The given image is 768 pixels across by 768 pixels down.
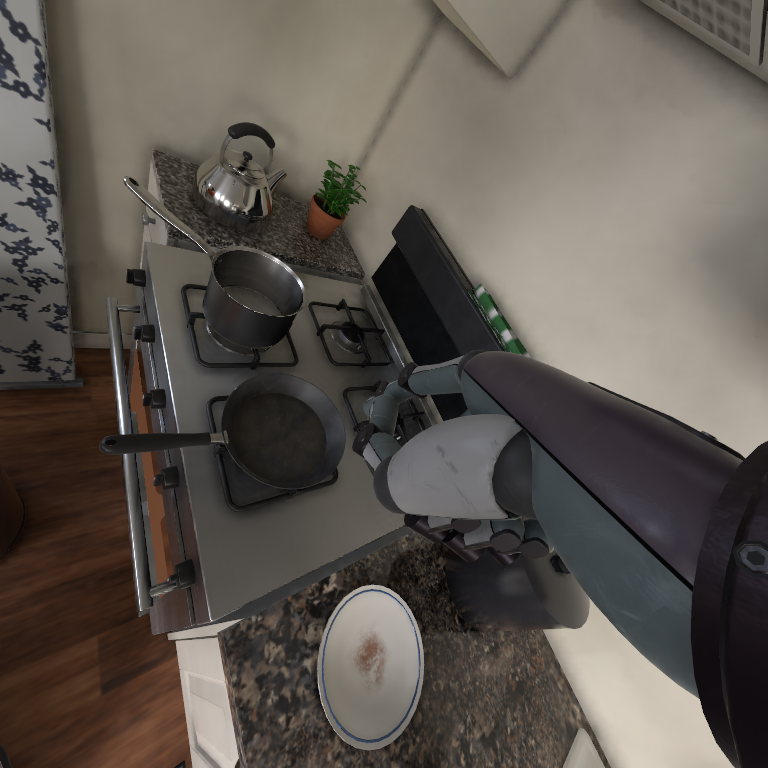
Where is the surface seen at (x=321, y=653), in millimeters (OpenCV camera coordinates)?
(-89, 382, 460)

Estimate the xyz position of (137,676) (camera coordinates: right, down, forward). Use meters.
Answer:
(-0.727, 0.863, 0.956)

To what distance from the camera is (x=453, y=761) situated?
19.58 inches

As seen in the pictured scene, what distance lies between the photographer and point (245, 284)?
0.729m

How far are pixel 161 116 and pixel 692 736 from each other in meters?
1.706

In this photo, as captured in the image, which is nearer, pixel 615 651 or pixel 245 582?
pixel 245 582

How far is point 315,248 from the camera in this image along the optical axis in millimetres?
1035

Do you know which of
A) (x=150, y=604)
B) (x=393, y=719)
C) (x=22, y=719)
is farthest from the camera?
(x=22, y=719)

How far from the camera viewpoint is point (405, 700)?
19.38 inches

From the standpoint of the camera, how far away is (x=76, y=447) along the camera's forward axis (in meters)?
1.153

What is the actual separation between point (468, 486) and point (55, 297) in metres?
1.331

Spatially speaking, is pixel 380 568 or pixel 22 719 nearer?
pixel 380 568

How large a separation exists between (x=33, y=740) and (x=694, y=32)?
6.572 feet

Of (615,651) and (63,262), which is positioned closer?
(615,651)

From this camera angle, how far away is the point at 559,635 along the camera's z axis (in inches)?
28.00

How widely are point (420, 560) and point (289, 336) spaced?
57.0 cm

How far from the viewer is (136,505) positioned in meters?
0.566

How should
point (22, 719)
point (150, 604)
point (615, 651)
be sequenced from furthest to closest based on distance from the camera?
point (22, 719), point (615, 651), point (150, 604)

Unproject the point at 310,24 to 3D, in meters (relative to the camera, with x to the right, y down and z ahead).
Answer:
(-0.177, -0.867, 0.782)

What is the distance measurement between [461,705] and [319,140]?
1423 millimetres

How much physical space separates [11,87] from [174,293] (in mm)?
475

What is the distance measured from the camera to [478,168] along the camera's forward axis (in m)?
0.801

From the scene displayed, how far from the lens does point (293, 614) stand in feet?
1.576
